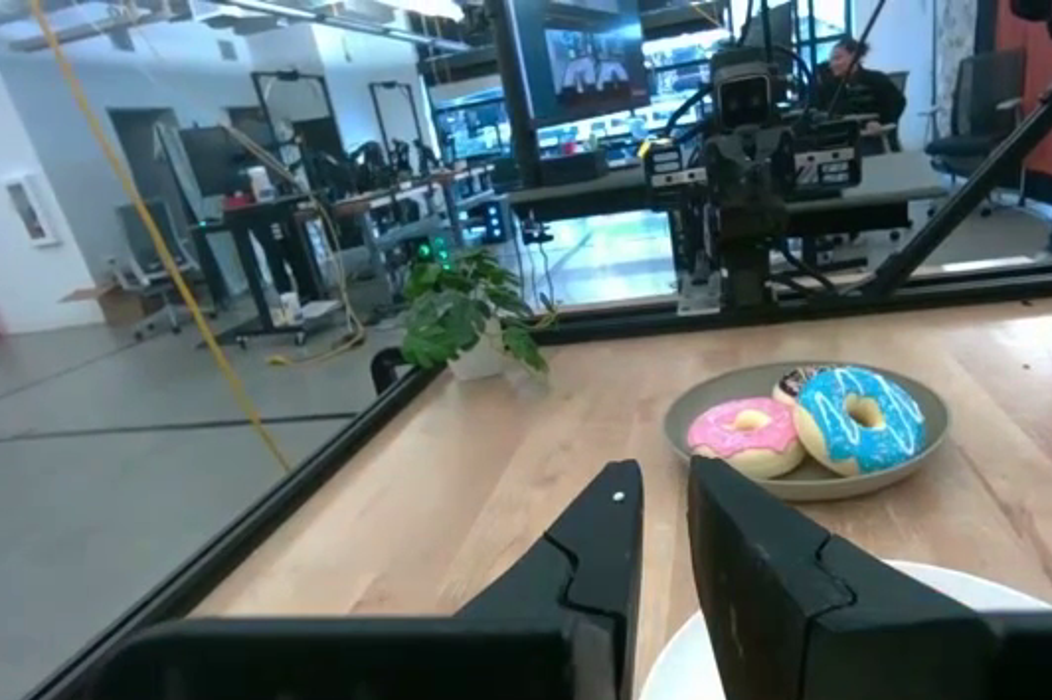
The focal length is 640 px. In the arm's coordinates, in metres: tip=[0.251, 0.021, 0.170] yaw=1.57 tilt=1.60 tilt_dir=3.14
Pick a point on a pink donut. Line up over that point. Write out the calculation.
Pink donut: at (740, 434)
Going straight down, the gripper lands: below the image
Error right in the image ≈ 0.066 m
Error up in the image ≈ 0.302 m
Image right, in the arm's axes = (cos(yaw), sin(yaw)) = (cos(1.57), sin(1.57)) = (0.001, 1.000)
Image up, in the arm's axes = (-sin(yaw), cos(yaw)) = (-1.000, 0.001)
Move = error right × image right + error up × image up = 0.066 × (0.001, 1.000) + 0.302 × (-1.000, 0.001) = (-0.302, 0.066) m
New position = tip + move = (0.251, 0.021) + (-0.302, 0.066) = (-0.051, 0.087) m
Distance to move = √((-0.302)² + 0.066²) = 0.309 m
Already lined up (within 0.02 m)? 0.309 ≥ 0.02, so no
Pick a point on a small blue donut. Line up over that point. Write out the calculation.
Small blue donut: at (841, 441)
Going straight down, the gripper lands: below the image
Error right in the image ≈ 0.119 m
Error up in the image ≈ 0.258 m
Image right, in the arm's axes = (cos(yaw), sin(yaw)) = (cos(1.57), sin(1.57)) = (0.001, 1.000)
Image up, in the arm's axes = (-sin(yaw), cos(yaw)) = (-1.000, 0.001)
Move = error right × image right + error up × image up = 0.119 × (0.001, 1.000) + 0.258 × (-1.000, 0.001) = (-0.258, 0.119) m
New position = tip + move = (0.251, 0.021) + (-0.258, 0.119) = (-0.007, 0.140) m
Distance to move = √((-0.258)² + 0.119²) = 0.284 m
Already lined up (within 0.02 m)? 0.284 ≥ 0.02, so no
